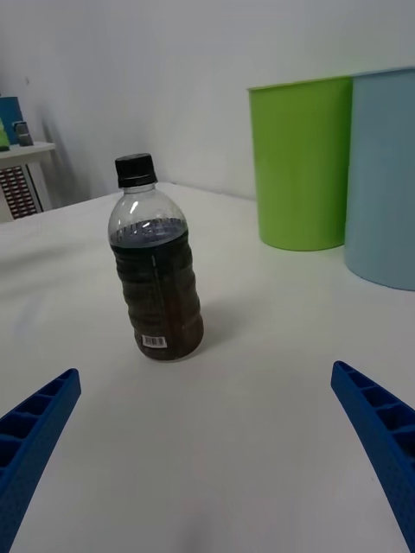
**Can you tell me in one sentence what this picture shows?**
A black-capped plastic bottle of dark liquid stands on a white surface in front of two blue gripper fingers, with a green container and a light blue one behind it on the right.

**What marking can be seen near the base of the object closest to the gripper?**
It has a small white barcode printed near its base.

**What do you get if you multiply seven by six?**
Seven multiplied by six is forty-two.

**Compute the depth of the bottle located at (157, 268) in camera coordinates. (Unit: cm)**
~27.7 centimetres.

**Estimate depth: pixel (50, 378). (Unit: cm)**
~32.1 centimetres.

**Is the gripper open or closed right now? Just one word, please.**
Open

